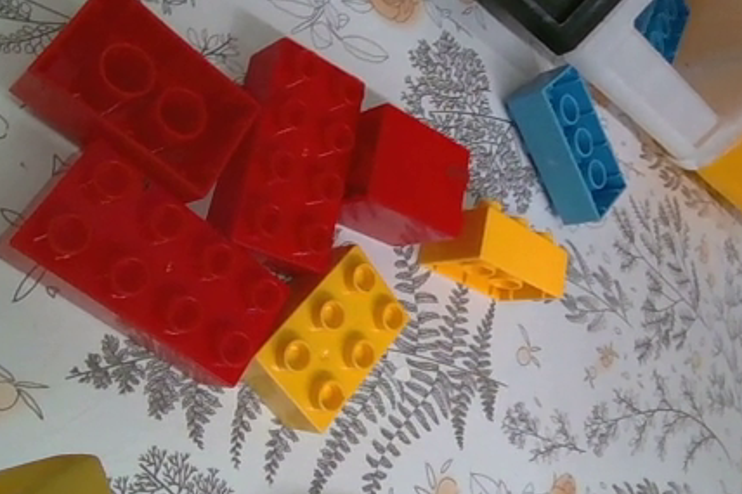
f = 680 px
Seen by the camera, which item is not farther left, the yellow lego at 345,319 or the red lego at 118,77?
the yellow lego

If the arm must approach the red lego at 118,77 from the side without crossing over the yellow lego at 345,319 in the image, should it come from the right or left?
left

